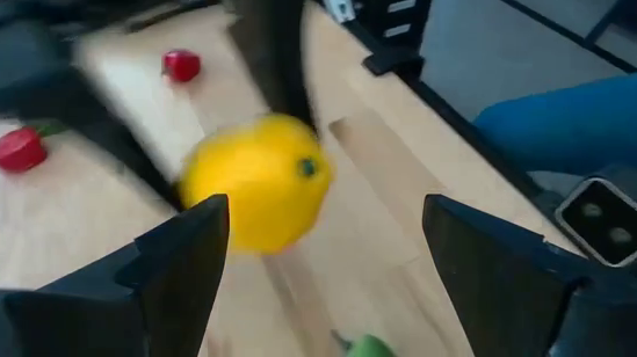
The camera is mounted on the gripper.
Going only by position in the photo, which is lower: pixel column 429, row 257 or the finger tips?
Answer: pixel column 429, row 257
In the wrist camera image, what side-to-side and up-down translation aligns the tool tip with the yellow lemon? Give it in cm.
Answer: 2.0cm to the left, 1.2cm up
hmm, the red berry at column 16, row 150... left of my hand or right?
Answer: left
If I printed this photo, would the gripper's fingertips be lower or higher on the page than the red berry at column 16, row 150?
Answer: lower
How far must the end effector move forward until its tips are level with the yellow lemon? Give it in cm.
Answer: about 1.3cm
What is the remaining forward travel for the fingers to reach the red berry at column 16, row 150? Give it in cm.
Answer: about 17.0cm
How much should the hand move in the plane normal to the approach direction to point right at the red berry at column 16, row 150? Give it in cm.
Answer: 22.3cm to the left, 4.0cm down
